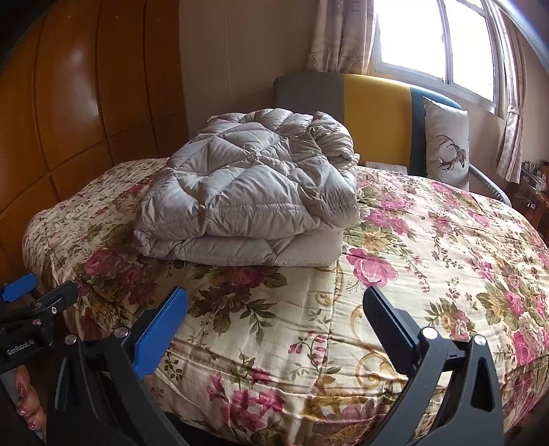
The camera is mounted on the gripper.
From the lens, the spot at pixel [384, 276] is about 8 inches away.
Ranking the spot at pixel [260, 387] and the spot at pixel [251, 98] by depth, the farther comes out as the spot at pixel [251, 98].
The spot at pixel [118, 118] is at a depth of 33 inches.
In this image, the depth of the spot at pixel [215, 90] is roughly 49 inches.
